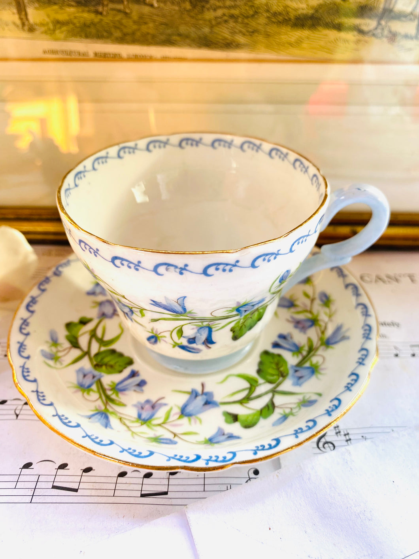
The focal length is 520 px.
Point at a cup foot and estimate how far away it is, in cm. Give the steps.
Pixel: (198, 363)
Edges: (136, 349), (246, 354)
Size in the image = √((246 - 136)² + (354 - 349)²) = 110 px
Physical size ≈ 4.1 cm
Distance from the camera = focal length × physical size / size in the image = 520 × 4.1 / 110 = 19.4 cm
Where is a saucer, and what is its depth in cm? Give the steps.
Pixel: (187, 405)
Edges: (14, 377), (368, 374)
Size in the image = √((368 - 14)² + (377 - 374)²) = 354 px
Physical size ≈ 12.5 cm
Distance from the camera = focal length × physical size / size in the image = 520 × 12.5 / 354 = 18.4 cm
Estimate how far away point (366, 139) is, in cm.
22.6
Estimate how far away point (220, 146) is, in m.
0.213
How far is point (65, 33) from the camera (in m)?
0.202
